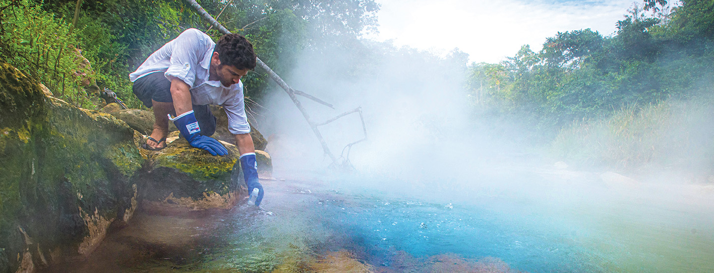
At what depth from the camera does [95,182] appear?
1.73m

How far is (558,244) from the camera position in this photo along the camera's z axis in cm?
250

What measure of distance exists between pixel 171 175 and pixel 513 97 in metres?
17.5

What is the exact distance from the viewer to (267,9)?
10.0m

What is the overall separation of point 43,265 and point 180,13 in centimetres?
683

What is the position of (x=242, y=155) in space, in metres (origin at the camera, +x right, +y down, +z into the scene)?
(-0.88, 0.15, 2.56)

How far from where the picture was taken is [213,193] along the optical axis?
2.45 meters

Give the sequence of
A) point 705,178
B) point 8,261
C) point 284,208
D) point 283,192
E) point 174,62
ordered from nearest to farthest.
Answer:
point 8,261 < point 174,62 < point 284,208 < point 283,192 < point 705,178

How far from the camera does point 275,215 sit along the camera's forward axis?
8.32 ft

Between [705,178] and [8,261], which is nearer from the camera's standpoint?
[8,261]

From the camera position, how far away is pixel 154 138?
101 inches

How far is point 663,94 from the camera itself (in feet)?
32.5

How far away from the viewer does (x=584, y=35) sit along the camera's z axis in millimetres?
13234

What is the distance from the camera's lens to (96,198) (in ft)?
5.56

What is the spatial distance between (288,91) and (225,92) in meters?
2.99

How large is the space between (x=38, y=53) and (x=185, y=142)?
1.45 metres

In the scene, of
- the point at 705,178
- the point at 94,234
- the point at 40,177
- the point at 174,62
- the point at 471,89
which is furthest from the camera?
the point at 471,89

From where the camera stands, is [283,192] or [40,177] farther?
[283,192]

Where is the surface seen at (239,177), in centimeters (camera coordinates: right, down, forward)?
(-110, 39, 313)

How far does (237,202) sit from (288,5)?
10358 mm

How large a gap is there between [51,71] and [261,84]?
20.5 feet

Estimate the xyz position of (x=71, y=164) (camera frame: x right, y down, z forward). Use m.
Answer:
(-1.33, 0.13, 1.56)

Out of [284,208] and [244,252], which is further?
[284,208]
